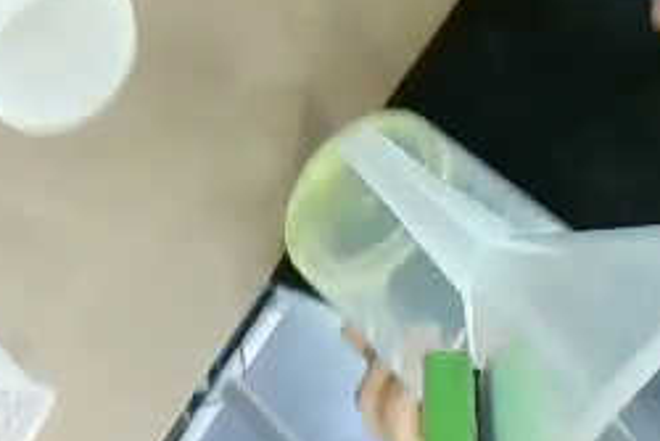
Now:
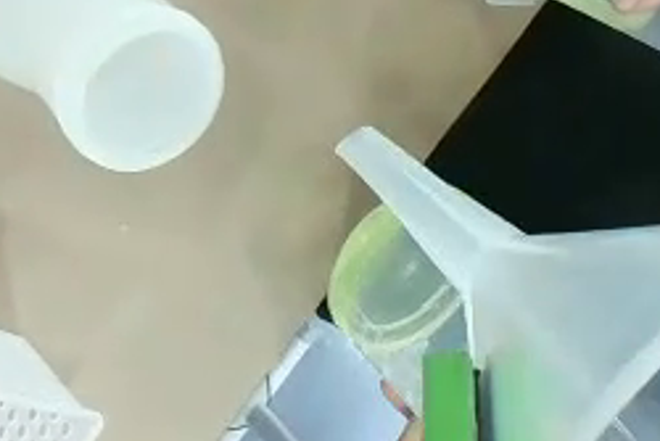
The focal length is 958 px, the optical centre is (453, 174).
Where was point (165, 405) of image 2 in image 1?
[124, 376]
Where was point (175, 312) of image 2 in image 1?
[128, 281]
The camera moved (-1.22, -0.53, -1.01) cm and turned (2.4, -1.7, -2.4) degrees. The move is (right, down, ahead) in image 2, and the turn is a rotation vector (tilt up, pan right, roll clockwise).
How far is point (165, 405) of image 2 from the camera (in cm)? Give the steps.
Same point in image 1: (124, 376)
Lens distortion: too large to triangulate
Depth ~ 58.1 cm
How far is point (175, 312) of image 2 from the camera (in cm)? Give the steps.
Same point in image 1: (128, 281)
Lens distortion: too large to triangulate
Depth ~ 54.6 cm
